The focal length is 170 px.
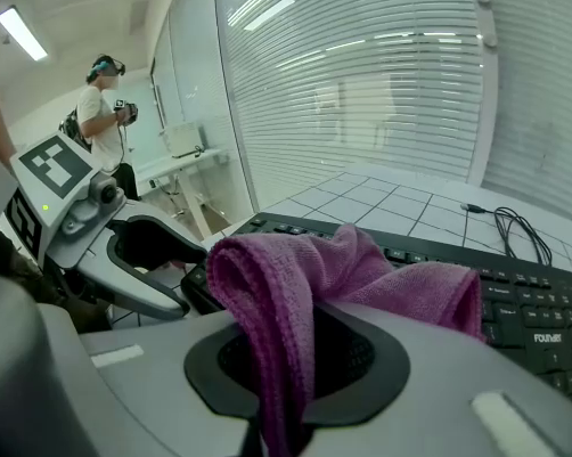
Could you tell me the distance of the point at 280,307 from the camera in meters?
0.069

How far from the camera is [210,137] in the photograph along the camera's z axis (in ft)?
3.930

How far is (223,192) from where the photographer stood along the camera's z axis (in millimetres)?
1474

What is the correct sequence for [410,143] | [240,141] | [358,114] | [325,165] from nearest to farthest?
[410,143]
[358,114]
[325,165]
[240,141]

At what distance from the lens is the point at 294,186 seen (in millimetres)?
792

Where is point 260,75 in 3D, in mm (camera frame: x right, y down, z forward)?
(-124, -662, 588)

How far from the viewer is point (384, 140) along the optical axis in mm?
404

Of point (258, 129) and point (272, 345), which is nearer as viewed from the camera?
point (272, 345)

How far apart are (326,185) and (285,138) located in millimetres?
455

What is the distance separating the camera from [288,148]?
697 mm

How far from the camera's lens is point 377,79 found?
0.323 meters

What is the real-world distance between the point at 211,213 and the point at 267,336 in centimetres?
208.5

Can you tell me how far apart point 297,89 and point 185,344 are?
28.21 inches

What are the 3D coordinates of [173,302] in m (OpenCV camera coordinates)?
(-0.092, 0.062, 0.125)

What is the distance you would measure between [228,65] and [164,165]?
83.8 centimetres

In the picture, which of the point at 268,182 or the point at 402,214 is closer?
the point at 402,214

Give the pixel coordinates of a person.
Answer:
(105, 115)

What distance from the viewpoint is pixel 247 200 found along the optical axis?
3.846 ft
